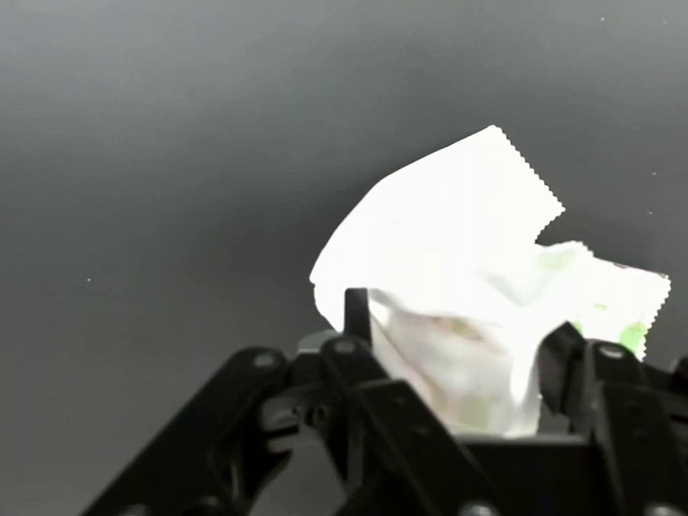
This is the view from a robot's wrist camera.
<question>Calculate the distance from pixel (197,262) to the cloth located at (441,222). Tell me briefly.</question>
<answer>Close to 11.9 cm.</answer>
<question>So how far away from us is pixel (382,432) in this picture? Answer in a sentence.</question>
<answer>I'd estimate 8.8 cm.</answer>
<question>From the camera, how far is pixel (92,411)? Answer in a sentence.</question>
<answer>Its depth is about 28.6 cm.</answer>
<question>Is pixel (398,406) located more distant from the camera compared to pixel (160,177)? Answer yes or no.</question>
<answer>no</answer>
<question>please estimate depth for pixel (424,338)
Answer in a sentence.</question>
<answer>It's roughly 16.5 cm from the lens.</answer>
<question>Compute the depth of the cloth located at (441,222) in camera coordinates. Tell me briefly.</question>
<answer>Roughly 23.5 cm.</answer>
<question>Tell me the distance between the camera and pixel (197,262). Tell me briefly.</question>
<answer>Close to 25.7 cm.</answer>
